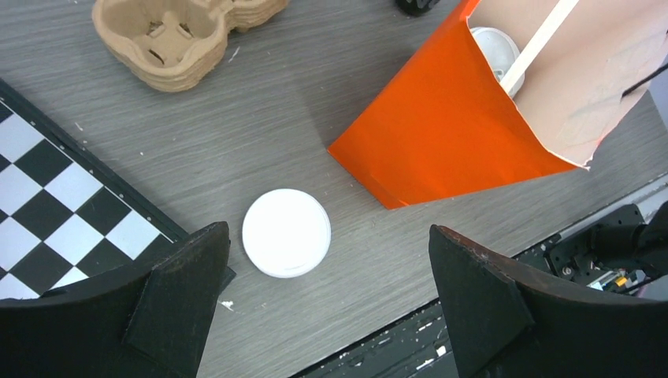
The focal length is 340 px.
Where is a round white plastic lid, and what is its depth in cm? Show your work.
Position in the image: (286, 232)
Opposite edges: (286, 189), (286, 277)
Apparent size = 277 - 189 = 88 px
Actual size: about 9.1 cm
Distance from the camera = focal length * actual size / apparent size = 340 * 9.1 / 88 = 35.2 cm
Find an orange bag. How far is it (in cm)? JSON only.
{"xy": [443, 141], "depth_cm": 25.5}
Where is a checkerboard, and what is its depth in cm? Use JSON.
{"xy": [77, 228], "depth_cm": 32.4}
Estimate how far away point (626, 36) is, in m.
0.27
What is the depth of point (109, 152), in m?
0.36
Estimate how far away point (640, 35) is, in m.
0.26
